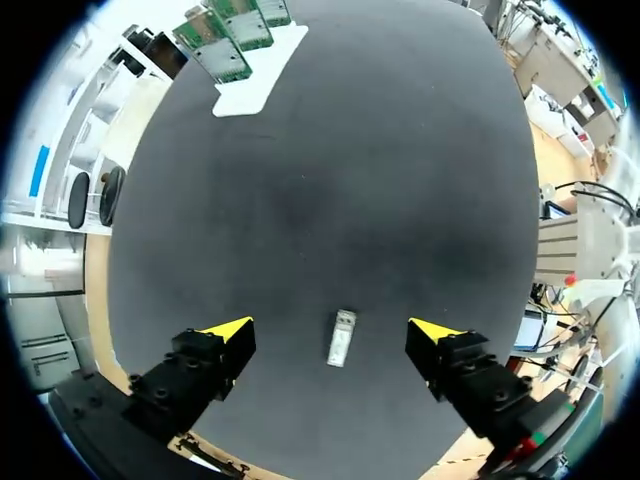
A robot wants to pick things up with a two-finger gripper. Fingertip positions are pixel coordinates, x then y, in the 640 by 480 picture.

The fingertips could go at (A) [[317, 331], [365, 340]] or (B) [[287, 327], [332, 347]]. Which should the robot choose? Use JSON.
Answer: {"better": "A", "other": "finger_hits_object"}

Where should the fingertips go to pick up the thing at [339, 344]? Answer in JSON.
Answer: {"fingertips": [[320, 334], [360, 343]]}

